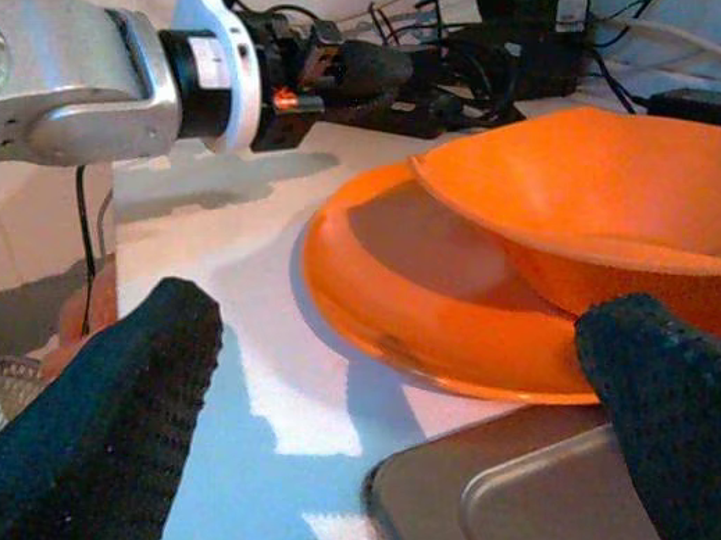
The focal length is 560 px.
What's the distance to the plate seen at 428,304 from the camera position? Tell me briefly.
The depth of the plate seen at 428,304 is 24.9 cm.
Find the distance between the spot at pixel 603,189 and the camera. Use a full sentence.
In this image, the depth of the spot at pixel 603,189 is roughly 29.9 cm.
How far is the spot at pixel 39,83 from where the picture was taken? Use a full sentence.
The distance between the lens and the spot at pixel 39,83 is 20.4 cm.
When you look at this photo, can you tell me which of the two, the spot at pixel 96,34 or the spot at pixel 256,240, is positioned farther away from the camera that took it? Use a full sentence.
Comparing the spot at pixel 96,34 with the spot at pixel 256,240, the object at greater depth is the spot at pixel 256,240.
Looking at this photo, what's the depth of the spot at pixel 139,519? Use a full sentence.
The camera is separated from the spot at pixel 139,519 by 7.1 cm.
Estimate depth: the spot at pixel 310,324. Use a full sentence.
Seen from the camera, the spot at pixel 310,324 lies at a depth of 25.4 cm.
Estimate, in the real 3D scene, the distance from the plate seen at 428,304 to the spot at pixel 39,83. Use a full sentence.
The actual distance between the plate seen at 428,304 and the spot at pixel 39,83 is close to 17.6 cm.
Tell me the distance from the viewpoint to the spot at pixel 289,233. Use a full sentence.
Measured from the camera, the spot at pixel 289,233 is 33.9 cm away.
